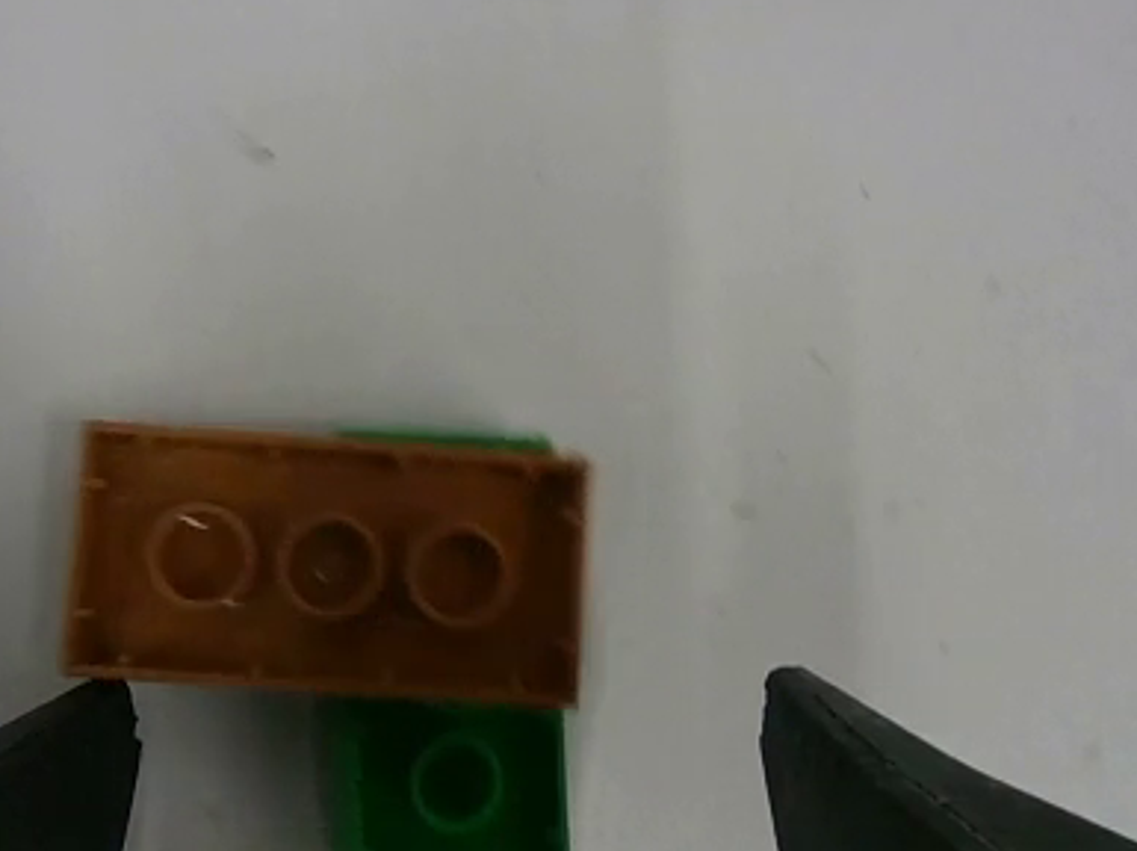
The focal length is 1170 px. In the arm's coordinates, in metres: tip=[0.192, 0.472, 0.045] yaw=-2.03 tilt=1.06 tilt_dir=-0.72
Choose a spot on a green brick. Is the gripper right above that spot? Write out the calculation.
Green brick: pixel (444, 796)
Spot straight below the gripper: (446, 702)
Offset right in the image ≈ 0.003 m
Offset up in the image ≈ -0.012 m
Image right, in the arm's axes = (cos(yaw), sin(yaw)) = (cos(-2.03), sin(-2.03)) = (-0.443, -0.896)
Image up, in the arm's axes = (-sin(yaw), cos(yaw)) = (0.896, -0.443)
Move = offset right × image right + offset up × image up = 0.003 × (-0.443, -0.896) + (-0.012) × (0.896, -0.443) = (-0.012, 0.003) m
New position = tip + move = (0.192, 0.472) + (-0.012, 0.003) = (0.180, 0.475) m
Distance to move = √((-0.012)² + 0.003²) = 0.012 m
Lined up (within 0.02 m)? 0.012 < 0.02, so yes
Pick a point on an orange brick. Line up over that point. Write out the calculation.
Orange brick: pixel (326, 562)
Spot straight below the gripper: (446, 702)
Offset right in the image ≈ -0.017 m
Offset up in the image ≈ 0.017 m
Image right, in the arm's axes = (cos(yaw), sin(yaw)) = (cos(-2.03), sin(-2.03)) = (-0.443, -0.896)
Image up, in the arm's axes = (-sin(yaw), cos(yaw)) = (0.896, -0.443)
Move = offset right × image right + offset up × image up = -0.017 × (-0.443, -0.896) + 0.017 × (0.896, -0.443) = (0.023, 0.008) m
New position = tip + move = (0.192, 0.472) + (0.023, 0.008) = (0.215, 0.480) m
Distance to move = √(0.023² + 0.008²) = 0.024 m
Lined up before moving (within 0.02 m)? 0.024 ≥ 0.02, so no
